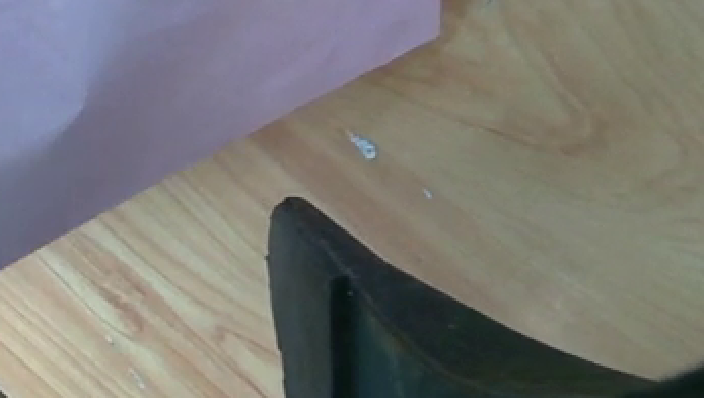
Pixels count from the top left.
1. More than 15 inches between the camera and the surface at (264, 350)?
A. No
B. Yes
A
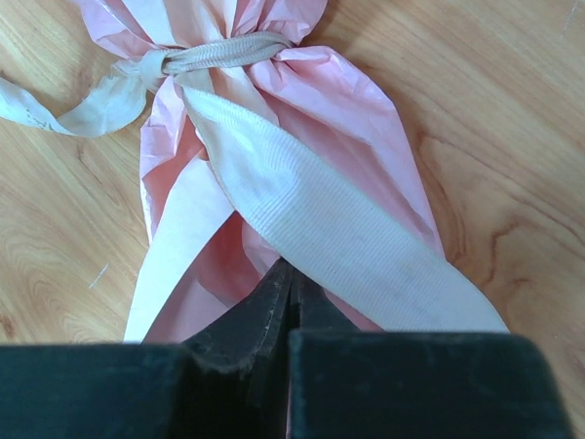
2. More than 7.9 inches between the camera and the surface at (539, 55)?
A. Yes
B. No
B
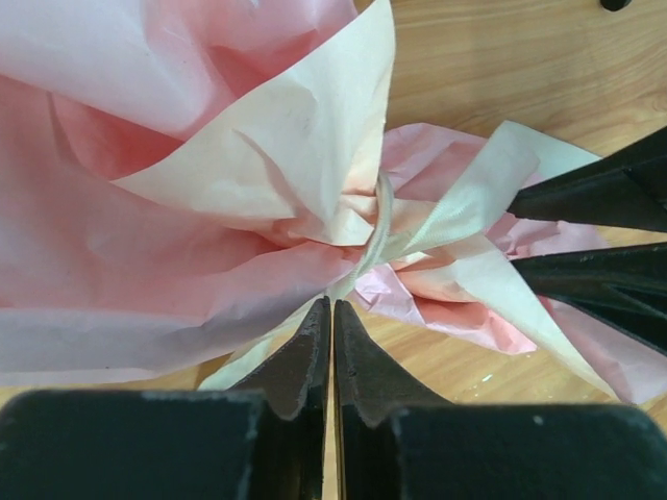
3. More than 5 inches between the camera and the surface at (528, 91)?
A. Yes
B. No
A
